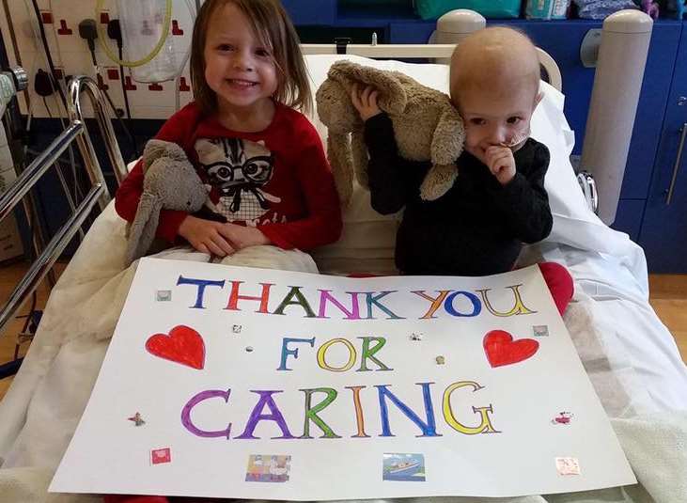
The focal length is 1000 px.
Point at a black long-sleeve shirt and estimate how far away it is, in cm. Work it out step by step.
Position in the image: (462, 211)
Edge pixels: (370, 186), (549, 231)
Size in pixels = sqrt((549 - 370)^2 + (231 - 186)^2) = 185 px
Physical size: about 34.6 cm
Distance = focal length * physical size / size in pixels = 1000 * 34.6 / 185 = 187.0 cm
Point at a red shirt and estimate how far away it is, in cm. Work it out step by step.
Position in the image: (252, 178)
Edge pixels: (139, 161), (336, 195)
Size in pixels = sqrt((336 - 139)^2 + (195 - 161)^2) = 200 px
Physical size: about 39.5 cm
Distance = focal length * physical size / size in pixels = 1000 * 39.5 / 200 = 197.5 cm
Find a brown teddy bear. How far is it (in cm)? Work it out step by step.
Position in the image: (408, 120)
Edge pixels: (316, 98), (459, 152)
Size in pixels = sqrt((459 - 316)^2 + (152 - 98)^2) = 153 px
Physical size: about 27.8 cm
Distance = focal length * physical size / size in pixels = 1000 * 27.8 / 153 = 181.7 cm
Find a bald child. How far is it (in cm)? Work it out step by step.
Position in the image: (484, 168)
Edge pixels: (459, 273), (490, 30)
Size in pixels = sqrt((490 - 459)^2 + (273 - 30)^2) = 245 px
Physical size: about 45.0 cm
Distance = focal length * physical size / size in pixels = 1000 * 45.0 / 245 = 183.7 cm
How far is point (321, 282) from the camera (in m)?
1.831
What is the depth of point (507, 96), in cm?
171.9
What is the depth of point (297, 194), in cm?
200.6
